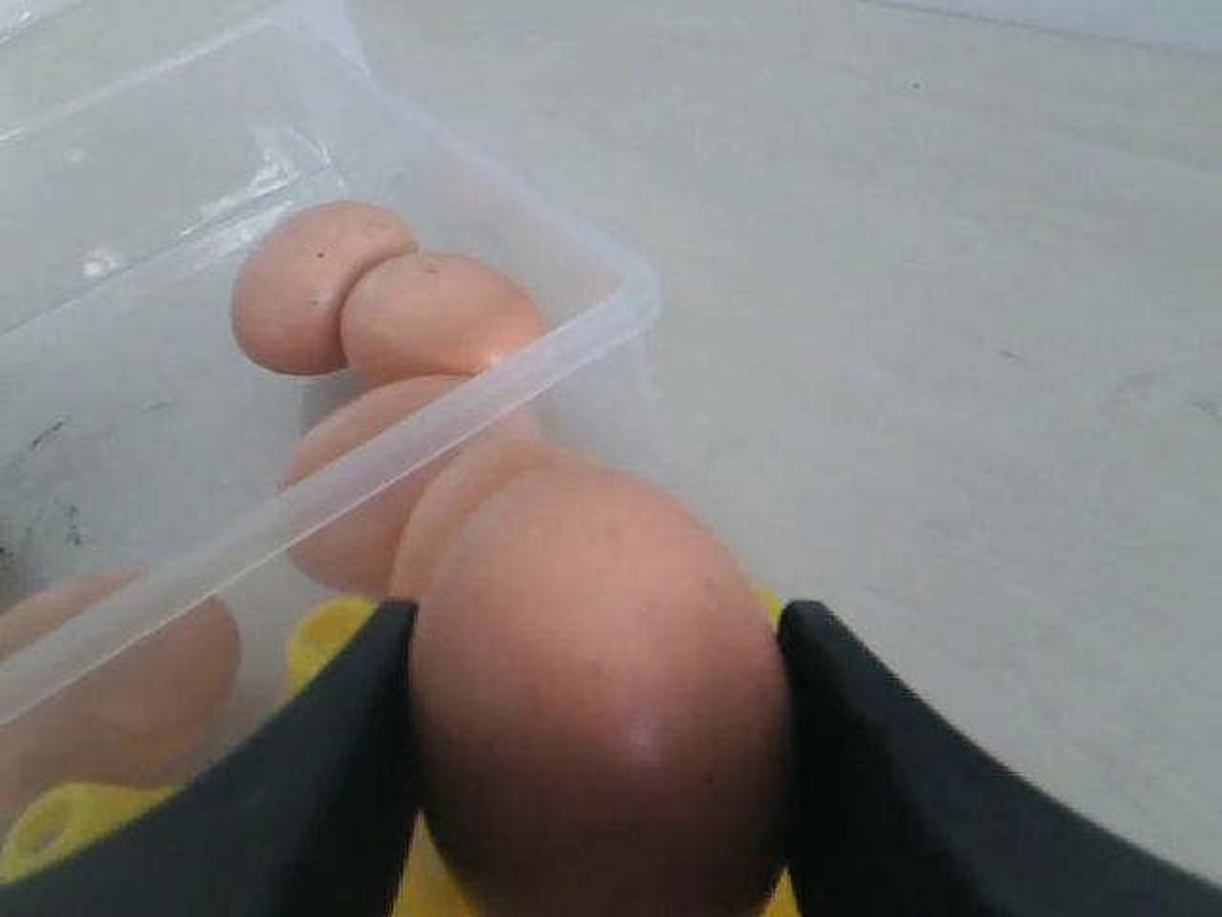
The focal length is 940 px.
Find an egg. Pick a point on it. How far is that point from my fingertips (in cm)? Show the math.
Where the fingertips would meet: at (603, 669), depth ~ 12.0 cm
Egg: at (294, 285), depth ~ 25.3 cm
Forward = object depth - fingertip depth = 25.3 - 12.0 = 13.3 cm
Right of the fingertips ~ -8.3 cm
Down from the fingertips ~ -6.8 cm
Total distance = sqrt(forward**2 + right**2 + down**2) = sqrt(13.3**2 + (-8.3)**2 + (-6.8)**2) = 17.1 cm
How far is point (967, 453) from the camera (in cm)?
21.5
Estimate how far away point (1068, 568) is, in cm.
18.8
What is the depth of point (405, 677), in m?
0.102
